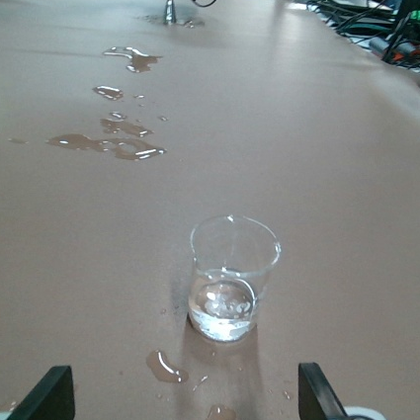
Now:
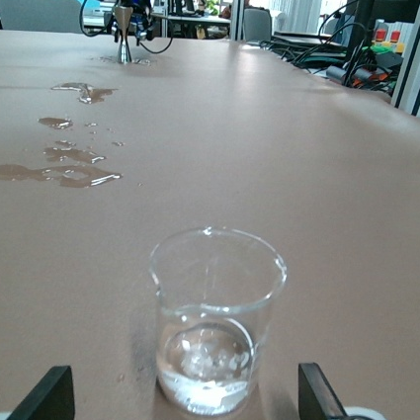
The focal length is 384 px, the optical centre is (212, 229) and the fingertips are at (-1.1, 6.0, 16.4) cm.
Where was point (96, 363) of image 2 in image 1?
[146, 300]
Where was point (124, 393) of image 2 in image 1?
[165, 321]
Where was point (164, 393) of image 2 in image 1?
[192, 324]
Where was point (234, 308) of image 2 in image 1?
[244, 274]
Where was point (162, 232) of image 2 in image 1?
[197, 205]
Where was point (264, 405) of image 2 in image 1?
[259, 339]
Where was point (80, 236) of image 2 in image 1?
[132, 204]
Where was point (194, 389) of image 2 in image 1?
[212, 323]
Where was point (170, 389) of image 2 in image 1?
[196, 322]
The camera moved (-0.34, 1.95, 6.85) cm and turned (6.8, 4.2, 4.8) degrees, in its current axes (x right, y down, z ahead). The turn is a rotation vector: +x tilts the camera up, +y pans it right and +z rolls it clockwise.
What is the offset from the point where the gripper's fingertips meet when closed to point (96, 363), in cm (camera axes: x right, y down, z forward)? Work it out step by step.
Match in image 1: (146, 300)
Lens distortion: small
Without the rotation = (146, 300) rotated by (-6.8, -4.2, -4.8) degrees = (123, 357)
Parallax in x = 123 - 96 = 27 px
Pixels from centre = 123 - 212 = -89 px
Depth = (focal length * move right - pixels from centre * move ahead) / parallax = (384 * (-0.34) - (-89) * 6.85) / 27 = (-130.56 - (-609.65)) / 27 = 479.09 / 27 = 17.7 cm
Right of the camera = (x - centre x) * depth / focal length = (96 - 212) * 17.7 / 384 = -5.3 cm
Down from the camera = (y - centre y) * depth / focal length = (363 - 229) * 17.7 / 384 = 6.2 cm
Offset = (right, down, depth) - fingertips = (-5.3, 6.2, 17.7) - (-1.1, 6.0, 16.4) = (-4.2, 0.2, 1.3) cm
Between the fingers? maybe
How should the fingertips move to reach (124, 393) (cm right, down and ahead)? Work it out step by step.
Match in image 1: (165, 321)
Lens distortion: small
Without the rotation = (165, 321) rotated by (-6.8, -4.2, -4.8) degrees = (144, 377)
Parallax in x = 144 - 124 = 20 px
Pixels from centre = 144 - 212 = -68 px
Depth = (focal length * move right - pixels from centre * move ahead) / parallax = (384 * (-0.34) - (-68) * 6.85) / 20 = (-130.56 - (-465.8)) / 20 = 335.24 / 20 = 16.8 cm
Right of the camera = (x - centre x) * depth / focal length = (124 - 212) * 16.8 / 384 = -3.9 cm
Down from the camera = (y - centre y) * depth / focal length = (393 - 229) * 16.8 / 384 = 7.2 cm
Offset = (right, down, depth) - fingertips = (-3.9, 7.2, 16.8) - (-1.1, 6.0, 16.4) = (-2.8, 1.2, 0.4) cm
Between the fingers? maybe
